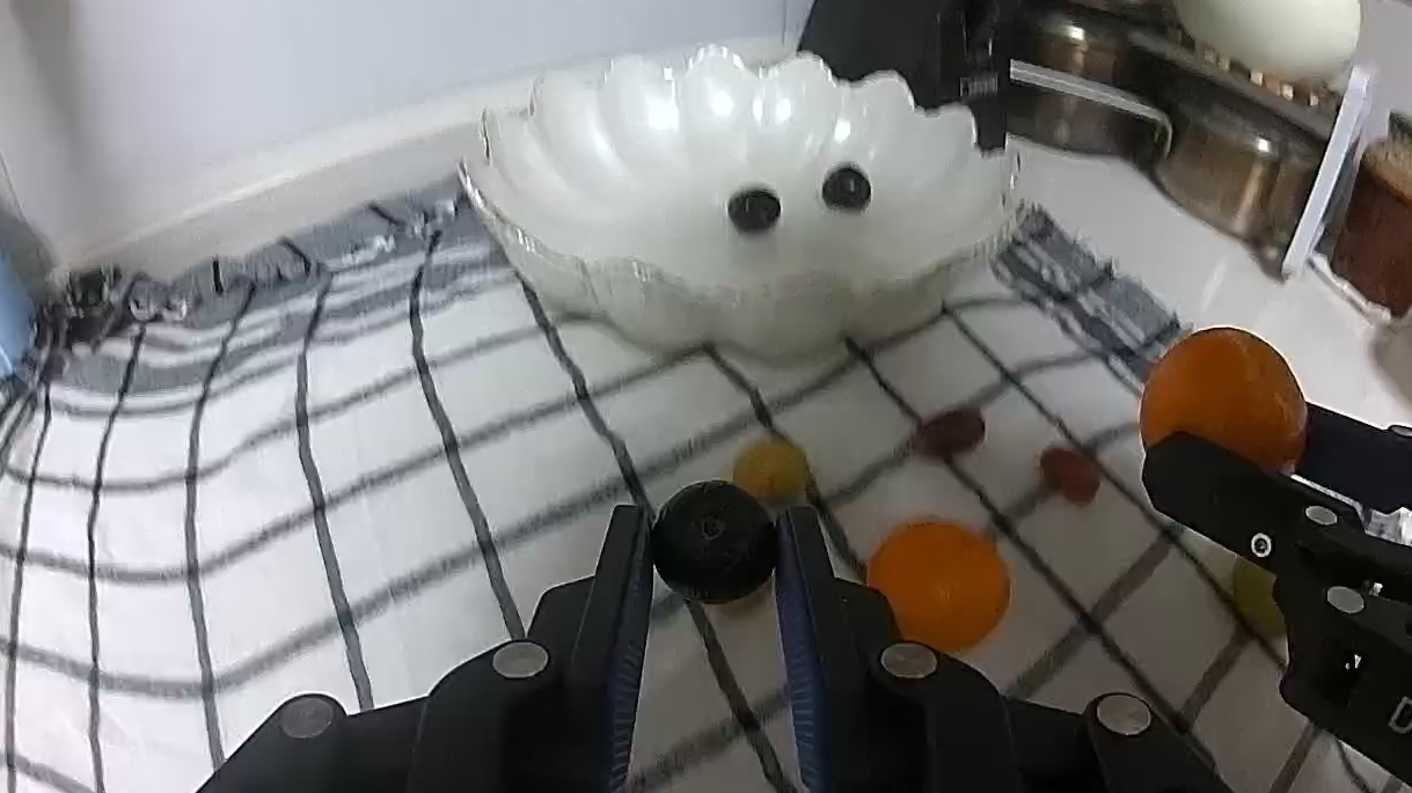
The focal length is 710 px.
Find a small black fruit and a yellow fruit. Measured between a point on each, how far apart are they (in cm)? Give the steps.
Small black fruit: at (716, 556), depth ≈ 11.9 cm
Yellow fruit: at (770, 465), depth ≈ 25.3 cm
Gap in the image plane ≈ 2.1 cm
Depth gap = 25.3 − 11.9 = 13.4 cm
Total distance = √(gap in the image plane² + depth gap²) = √(2.1² + 13.4²) = 13.6 cm
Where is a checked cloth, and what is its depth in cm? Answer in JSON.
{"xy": [258, 486], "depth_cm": 25.5}
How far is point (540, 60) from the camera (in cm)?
46.2
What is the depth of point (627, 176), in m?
0.435
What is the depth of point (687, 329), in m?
0.283
